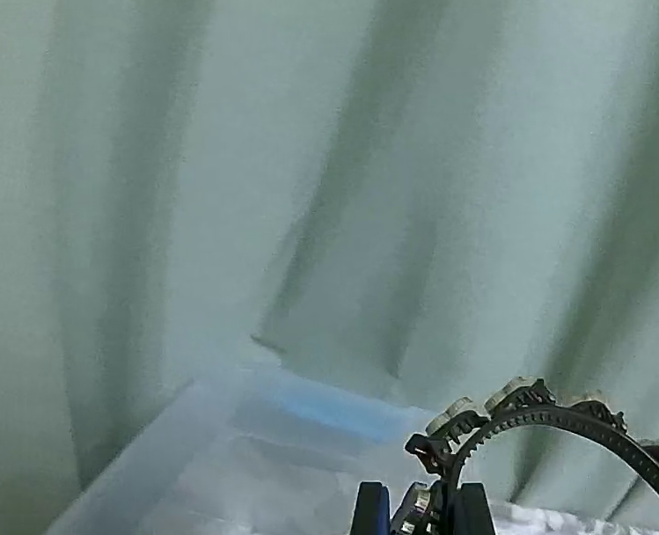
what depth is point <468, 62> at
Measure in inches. 14.3 in
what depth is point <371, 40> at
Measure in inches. 15.8 in
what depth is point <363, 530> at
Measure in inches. 3.5 in
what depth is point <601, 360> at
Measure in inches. 16.1 in
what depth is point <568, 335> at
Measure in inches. 17.7 in
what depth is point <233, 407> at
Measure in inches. 16.7 in
